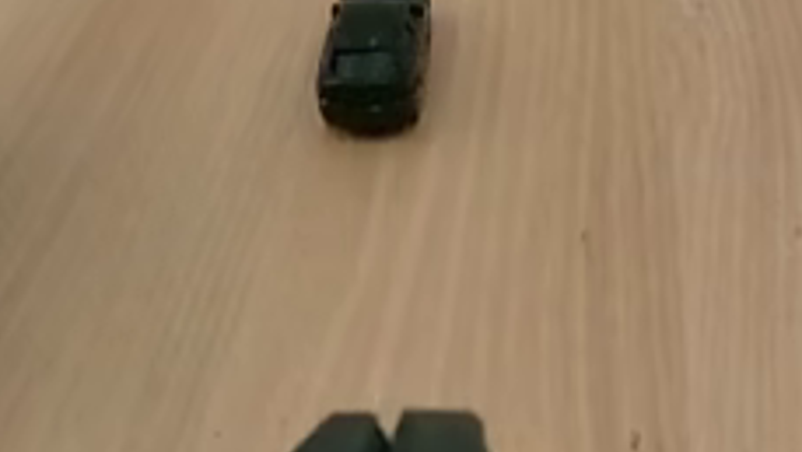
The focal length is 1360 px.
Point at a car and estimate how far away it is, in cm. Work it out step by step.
Location: (376, 54)
Edge pixels: (323, 56), (429, 56)
Span in pixels = 429 − 323 = 106 px
Real span ≈ 2.9 cm
Distance = focal length × real span ÷ span in pixels = 1360 × 2.9 ÷ 106 = 37.2 cm
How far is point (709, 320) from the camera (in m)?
0.311
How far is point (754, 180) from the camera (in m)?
0.353
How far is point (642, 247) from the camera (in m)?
0.333
